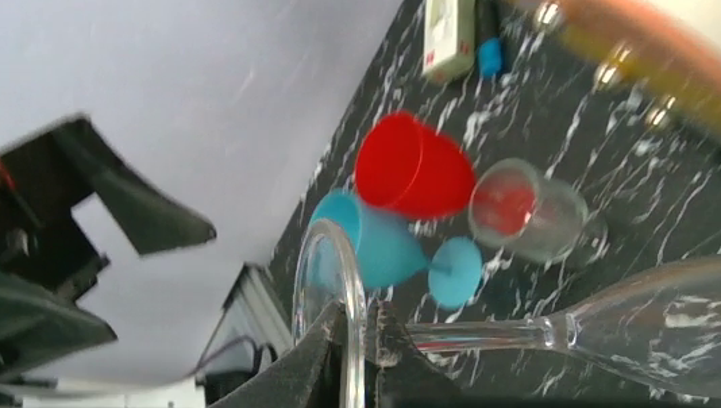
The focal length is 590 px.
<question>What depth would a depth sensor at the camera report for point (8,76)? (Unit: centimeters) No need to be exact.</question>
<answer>71cm</answer>
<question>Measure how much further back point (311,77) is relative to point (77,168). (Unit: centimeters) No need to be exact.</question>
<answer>49cm</answer>
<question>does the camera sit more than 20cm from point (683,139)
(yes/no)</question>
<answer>yes</answer>
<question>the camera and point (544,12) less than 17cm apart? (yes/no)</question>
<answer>no</answer>
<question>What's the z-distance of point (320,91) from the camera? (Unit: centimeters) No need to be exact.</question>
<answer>89cm</answer>
